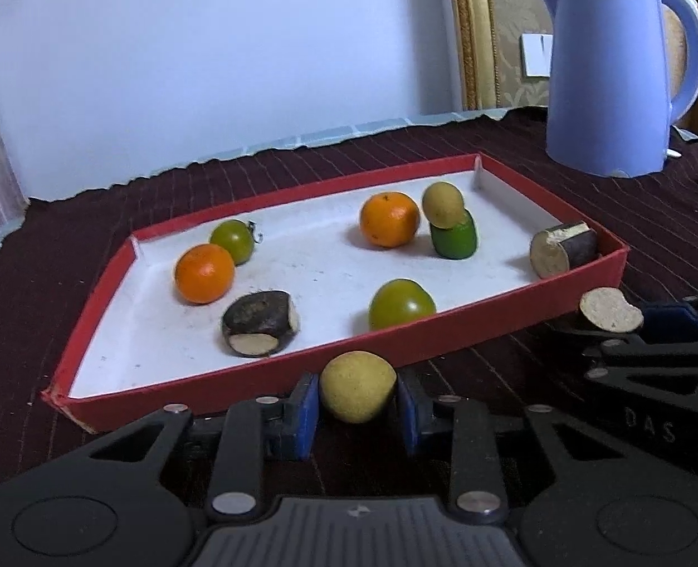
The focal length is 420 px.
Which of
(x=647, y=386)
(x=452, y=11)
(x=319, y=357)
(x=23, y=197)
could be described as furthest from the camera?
(x=23, y=197)

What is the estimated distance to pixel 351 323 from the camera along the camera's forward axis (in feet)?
0.778

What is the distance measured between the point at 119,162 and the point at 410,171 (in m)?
0.873

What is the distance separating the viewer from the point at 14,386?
0.224m

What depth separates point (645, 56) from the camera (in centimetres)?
29.8

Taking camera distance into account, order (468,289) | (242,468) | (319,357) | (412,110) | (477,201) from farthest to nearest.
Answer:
(412,110), (477,201), (468,289), (319,357), (242,468)

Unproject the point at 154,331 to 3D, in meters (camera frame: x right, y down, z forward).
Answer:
(-0.131, 0.032, 0.257)

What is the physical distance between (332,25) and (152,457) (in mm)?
899

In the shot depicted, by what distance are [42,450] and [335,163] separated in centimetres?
42.4

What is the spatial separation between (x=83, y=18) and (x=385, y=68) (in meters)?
0.749

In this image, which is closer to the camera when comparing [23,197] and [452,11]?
[452,11]

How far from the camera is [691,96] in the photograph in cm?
32.0

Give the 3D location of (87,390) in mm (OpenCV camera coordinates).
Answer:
(-148, 60, 197)

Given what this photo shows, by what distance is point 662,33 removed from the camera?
29.2 cm

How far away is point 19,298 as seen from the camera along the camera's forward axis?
0.335 metres

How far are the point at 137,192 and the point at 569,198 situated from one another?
542 mm

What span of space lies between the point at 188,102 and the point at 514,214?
32.04 inches

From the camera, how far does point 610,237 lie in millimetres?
212

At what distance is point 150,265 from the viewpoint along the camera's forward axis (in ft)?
1.069

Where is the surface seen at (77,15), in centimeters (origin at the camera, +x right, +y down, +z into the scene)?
(-66.3, -64.5, 69.2)

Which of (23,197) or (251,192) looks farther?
(23,197)

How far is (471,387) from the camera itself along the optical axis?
18.7cm

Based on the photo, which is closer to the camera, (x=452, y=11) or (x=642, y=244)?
(x=642, y=244)
